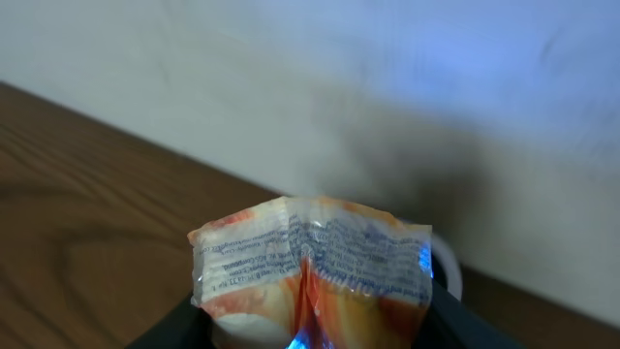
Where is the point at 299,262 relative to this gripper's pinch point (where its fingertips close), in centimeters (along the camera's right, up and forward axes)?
(-0.1, 1.6, -2.9)

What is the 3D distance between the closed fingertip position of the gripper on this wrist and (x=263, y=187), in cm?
17.4

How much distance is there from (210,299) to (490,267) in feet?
0.710

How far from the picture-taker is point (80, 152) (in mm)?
275

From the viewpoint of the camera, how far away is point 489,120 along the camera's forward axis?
132 mm

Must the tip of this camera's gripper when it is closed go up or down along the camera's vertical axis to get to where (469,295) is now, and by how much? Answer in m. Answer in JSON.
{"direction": "down", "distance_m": 0.052}

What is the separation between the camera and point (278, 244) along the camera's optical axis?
0.067m

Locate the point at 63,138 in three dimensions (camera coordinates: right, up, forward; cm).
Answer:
(-22.2, 3.2, 28.3)

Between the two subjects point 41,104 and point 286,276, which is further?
point 41,104

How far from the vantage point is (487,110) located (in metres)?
0.128

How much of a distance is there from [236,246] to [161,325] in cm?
2.1

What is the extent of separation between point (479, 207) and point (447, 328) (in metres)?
0.137

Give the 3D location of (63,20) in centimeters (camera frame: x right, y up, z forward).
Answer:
(-15.7, 9.8, 20.1)

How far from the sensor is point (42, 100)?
308 mm

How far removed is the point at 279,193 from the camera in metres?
0.258

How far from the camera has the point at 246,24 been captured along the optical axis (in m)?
0.147

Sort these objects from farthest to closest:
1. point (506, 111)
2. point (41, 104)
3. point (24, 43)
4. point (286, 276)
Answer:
point (41, 104), point (24, 43), point (506, 111), point (286, 276)

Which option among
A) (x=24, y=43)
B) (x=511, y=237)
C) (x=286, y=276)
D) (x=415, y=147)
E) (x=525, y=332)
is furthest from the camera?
(x=24, y=43)

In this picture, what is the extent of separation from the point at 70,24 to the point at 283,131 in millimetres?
155

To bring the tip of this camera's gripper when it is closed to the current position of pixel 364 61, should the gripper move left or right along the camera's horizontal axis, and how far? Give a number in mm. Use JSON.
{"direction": "right", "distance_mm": 25}

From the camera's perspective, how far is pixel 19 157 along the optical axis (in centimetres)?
26.7

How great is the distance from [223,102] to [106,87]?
11.5 cm

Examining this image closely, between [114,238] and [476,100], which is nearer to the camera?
[476,100]

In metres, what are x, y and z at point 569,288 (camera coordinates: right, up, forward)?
(0.167, -0.073, 0.198)

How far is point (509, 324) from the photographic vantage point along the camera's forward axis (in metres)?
0.212

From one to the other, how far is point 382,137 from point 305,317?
119 mm
